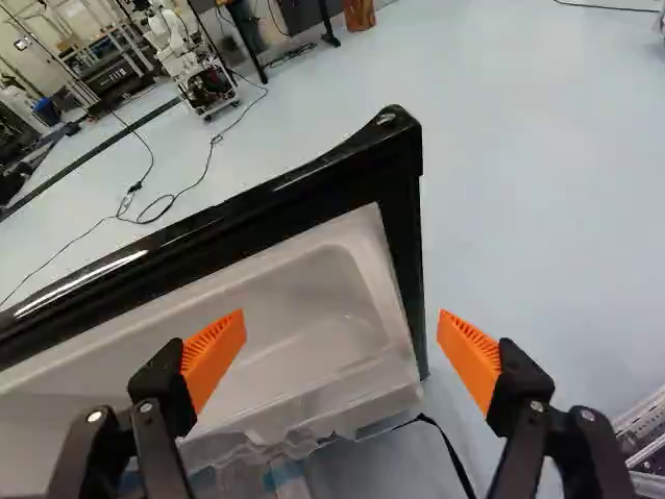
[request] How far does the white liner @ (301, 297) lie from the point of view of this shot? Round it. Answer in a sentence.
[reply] From where the picture was taken, the white liner @ (301, 297) is about 20 centimetres away.
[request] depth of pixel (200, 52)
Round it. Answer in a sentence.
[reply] From where the picture was taken, pixel (200, 52) is about 243 centimetres away.
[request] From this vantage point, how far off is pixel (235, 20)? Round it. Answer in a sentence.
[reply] The scene depth at pixel (235, 20) is 268 centimetres.
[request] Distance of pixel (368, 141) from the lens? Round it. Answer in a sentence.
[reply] Looking through the camera, pixel (368, 141) is about 14 centimetres away.
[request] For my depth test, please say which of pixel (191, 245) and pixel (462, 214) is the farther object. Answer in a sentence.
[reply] Between pixel (191, 245) and pixel (462, 214), the more distant from the lens is pixel (462, 214).
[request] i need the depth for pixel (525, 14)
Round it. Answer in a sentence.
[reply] The estimated depth of pixel (525, 14) from the camera is 199 centimetres.
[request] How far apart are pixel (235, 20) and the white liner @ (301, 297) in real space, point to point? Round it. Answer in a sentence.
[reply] The direct distance between pixel (235, 20) and the white liner @ (301, 297) works out to 359 centimetres.
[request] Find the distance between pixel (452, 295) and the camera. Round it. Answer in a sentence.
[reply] The photo places pixel (452, 295) at a depth of 87 centimetres.
